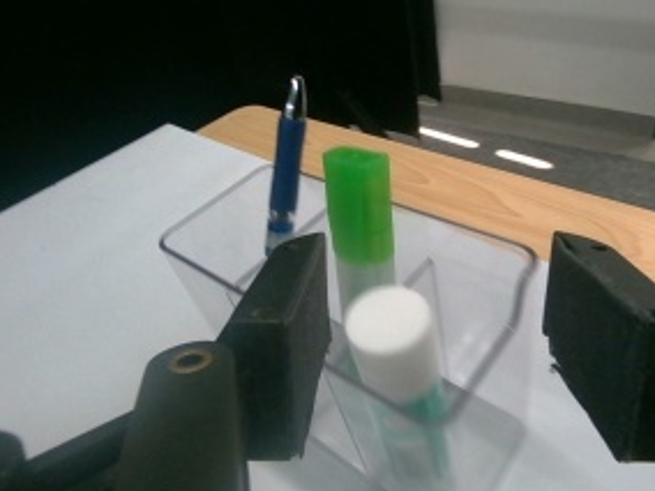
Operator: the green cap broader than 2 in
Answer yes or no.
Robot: No.
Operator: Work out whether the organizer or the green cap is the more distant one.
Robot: green cap
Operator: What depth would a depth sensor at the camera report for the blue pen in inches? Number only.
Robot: 8.2
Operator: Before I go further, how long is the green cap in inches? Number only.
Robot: 1.7
